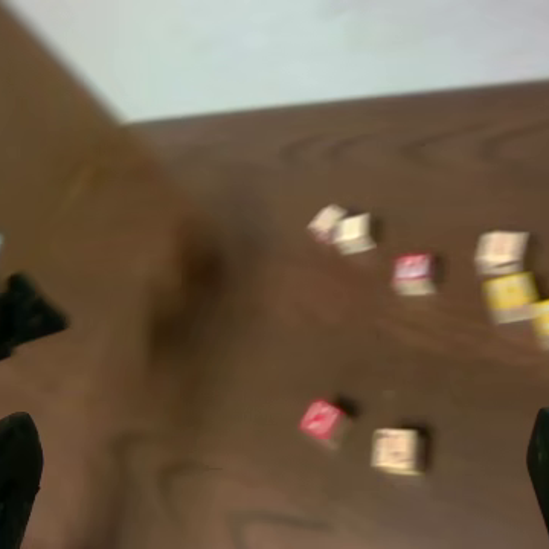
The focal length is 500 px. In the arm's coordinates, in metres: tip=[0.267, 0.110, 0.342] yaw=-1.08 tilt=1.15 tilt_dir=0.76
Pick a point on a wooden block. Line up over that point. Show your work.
Wooden block: at (412, 282)
Where the gripper would land: below the picture
Gap right in the picture ≈ -0.039 m
Gap up in the picture ≈ 0.257 m
Picture right, in the arm's axes = (cos(yaw), sin(yaw)) = (cos(-1.08), sin(-1.08)) = (0.471, -0.882)
Picture up, in the arm's axes = (-sin(yaw), cos(yaw)) = (0.882, 0.471)
Move = gap right × picture right + gap up × picture up = -0.039 × (0.471, -0.882) + 0.257 × (0.882, 0.471) = (0.208, 0.155) m
Target = tip + move = (0.267, 0.110) + (0.208, 0.155) = (0.475, 0.265) m
Distance to move = √(0.208² + 0.155²) = 0.259 m
Lined up to begin with (within 0.02 m)? 0.259 ≥ 0.02, so no
